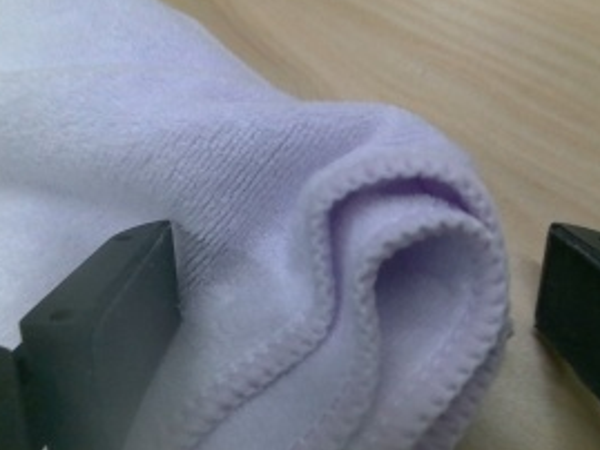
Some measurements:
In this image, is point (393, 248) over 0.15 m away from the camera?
No.
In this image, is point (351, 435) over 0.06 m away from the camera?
Yes.
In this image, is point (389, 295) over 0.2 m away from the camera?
No.
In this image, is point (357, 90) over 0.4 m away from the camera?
No.
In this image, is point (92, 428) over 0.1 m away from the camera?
No.
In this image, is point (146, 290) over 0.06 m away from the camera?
Yes.
